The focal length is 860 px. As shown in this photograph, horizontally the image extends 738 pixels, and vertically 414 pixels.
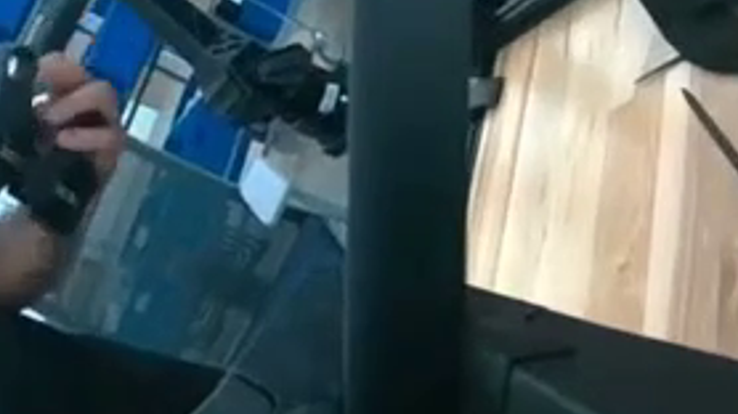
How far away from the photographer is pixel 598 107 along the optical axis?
1.833 feet

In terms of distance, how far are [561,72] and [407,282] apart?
1.878 feet

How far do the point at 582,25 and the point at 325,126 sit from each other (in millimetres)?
354

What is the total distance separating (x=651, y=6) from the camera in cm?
51.2

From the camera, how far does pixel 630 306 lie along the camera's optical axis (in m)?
0.46

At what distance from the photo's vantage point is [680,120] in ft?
1.60

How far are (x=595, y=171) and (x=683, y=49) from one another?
88 mm

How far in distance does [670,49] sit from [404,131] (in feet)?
1.60

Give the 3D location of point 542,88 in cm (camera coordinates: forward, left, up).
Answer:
(62.9, -12.3, 8.6)

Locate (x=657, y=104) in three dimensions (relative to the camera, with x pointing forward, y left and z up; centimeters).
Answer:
(51.1, -16.3, 6.0)

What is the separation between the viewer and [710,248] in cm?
43.3

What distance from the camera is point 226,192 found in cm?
205.9

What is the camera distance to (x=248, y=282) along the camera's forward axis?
207.5 centimetres

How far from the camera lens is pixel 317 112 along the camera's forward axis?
35.48 inches

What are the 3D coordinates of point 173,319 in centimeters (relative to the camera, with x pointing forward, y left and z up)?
(214.7, 49.6, -28.3)

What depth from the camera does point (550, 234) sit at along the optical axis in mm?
549
